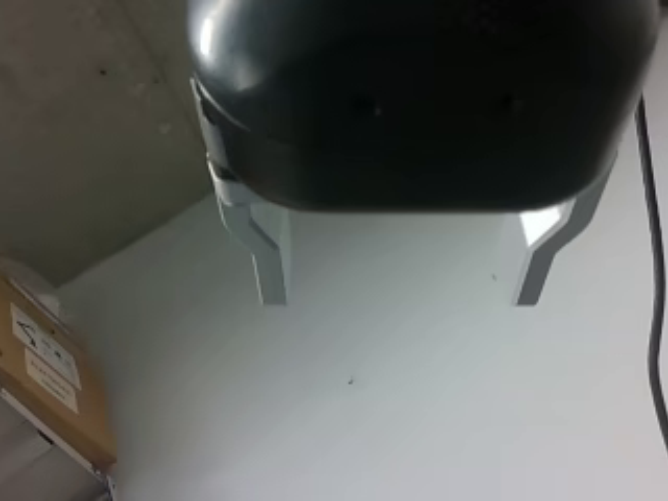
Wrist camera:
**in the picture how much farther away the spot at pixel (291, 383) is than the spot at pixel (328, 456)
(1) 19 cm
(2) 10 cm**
(1) 19 cm

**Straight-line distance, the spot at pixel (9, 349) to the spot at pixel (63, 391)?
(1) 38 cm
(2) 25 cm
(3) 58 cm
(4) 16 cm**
(4) 16 cm

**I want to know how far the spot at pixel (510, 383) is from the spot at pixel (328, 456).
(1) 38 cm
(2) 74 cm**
(1) 38 cm

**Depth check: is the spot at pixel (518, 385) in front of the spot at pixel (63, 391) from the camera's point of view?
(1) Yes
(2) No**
(1) Yes

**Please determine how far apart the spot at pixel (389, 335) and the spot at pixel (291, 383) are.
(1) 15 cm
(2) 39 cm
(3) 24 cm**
(3) 24 cm

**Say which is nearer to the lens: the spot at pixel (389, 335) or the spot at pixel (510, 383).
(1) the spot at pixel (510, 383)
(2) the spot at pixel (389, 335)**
(1) the spot at pixel (510, 383)

